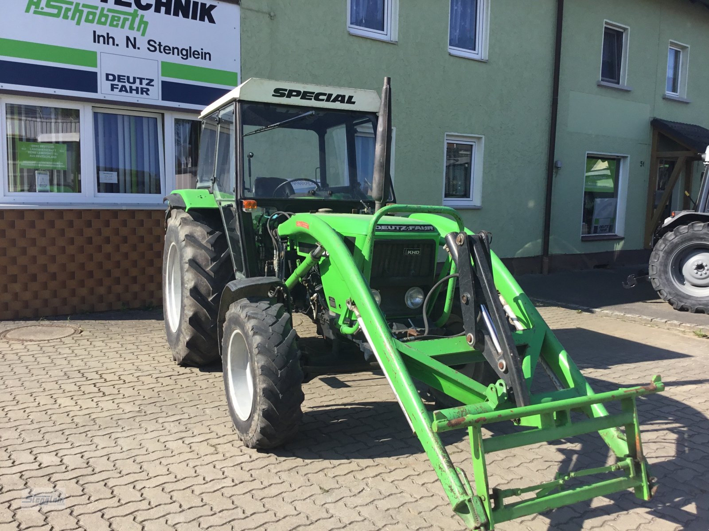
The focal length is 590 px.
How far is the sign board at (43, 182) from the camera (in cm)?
666.6
